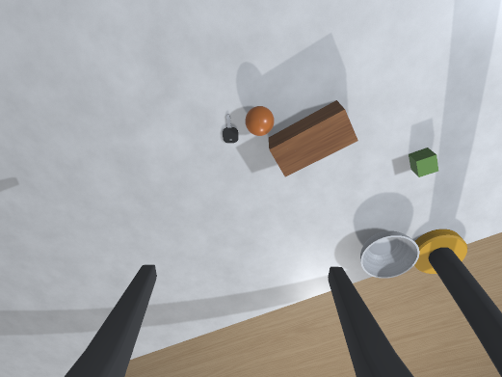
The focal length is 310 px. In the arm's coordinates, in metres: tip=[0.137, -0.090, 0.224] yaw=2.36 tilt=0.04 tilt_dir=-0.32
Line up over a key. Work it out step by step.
Key: pixel (229, 132)
Where the gripper would land: (252, 109)
Gap right in the image ~ -0.033 m
Gap up in the image ~ -0.040 m
Image right, in the arm's axes = (cos(yaw), sin(yaw)) = (cos(2.36), sin(2.36)) = (-0.710, 0.704)
Image up, in the arm's axes = (-sin(yaw), cos(yaw)) = (-0.704, -0.710)
Move = gap right * image right + gap up * image up = -0.033 * (-0.710, 0.704) + (-0.040) * (-0.704, -0.710) = (0.052, 0.005) m
New position = tip + move = (0.137, -0.090) + (0.052, 0.005) = (0.189, -0.085) m
Distance to move = sqrt(0.052**2 + 0.005**2) = 0.052 m
Lined up before moving (within 0.02 m)? 0.052 >= 0.02, so no
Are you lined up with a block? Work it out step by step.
Block: pixel (312, 139)
Where the gripper would land: (252, 109)
Gap right in the image ~ 0.080 m
Gap up in the image ~ -0.031 m
Image right, in the arm's axes = (cos(yaw), sin(yaw)) = (cos(2.36), sin(2.36)) = (-0.710, 0.704)
Image up, in the arm's axes = (-sin(yaw), cos(yaw)) = (-0.704, -0.710)
Move = gap right * image right + gap up * image up = 0.080 * (-0.710, 0.704) + (-0.031) * (-0.704, -0.710) = (-0.035, 0.078) m
New position = tip + move = (0.137, -0.090) + (-0.035, 0.078) = (0.102, -0.012) m
Distance to move = sqrt((-0.035)**2 + 0.078**2) = 0.085 m
Lined up (within 0.02 m)? 0.085 >= 0.02, so no
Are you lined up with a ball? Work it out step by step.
Ball: pixel (259, 121)
Where the gripper would land: (252, 109)
Gap right in the image ~ 0.010 m
Gap up in the image ~ -0.011 m
Image right, in the arm's axes = (cos(yaw), sin(yaw)) = (cos(2.36), sin(2.36)) = (-0.710, 0.704)
Image up, in the arm's axes = (-sin(yaw), cos(yaw)) = (-0.704, -0.710)
Move = gap right * image right + gap up * image up = 0.010 * (-0.710, 0.704) + (-0.011) * (-0.704, -0.710) = (0.001, 0.015) m
New position = tip + move = (0.137, -0.090) + (0.001, 0.015) = (0.138, -0.075) m
Distance to move = sqrt(0.001**2 + 0.015**2) = 0.015 m
Lined up (within 0.02 m)? 0.015 < 0.02, so yes
